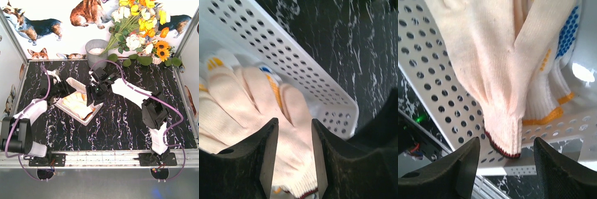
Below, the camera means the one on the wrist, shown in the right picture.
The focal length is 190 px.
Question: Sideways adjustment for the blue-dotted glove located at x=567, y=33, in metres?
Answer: right by 0.052m

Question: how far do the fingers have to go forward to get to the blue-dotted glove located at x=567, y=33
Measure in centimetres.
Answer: 7.7cm

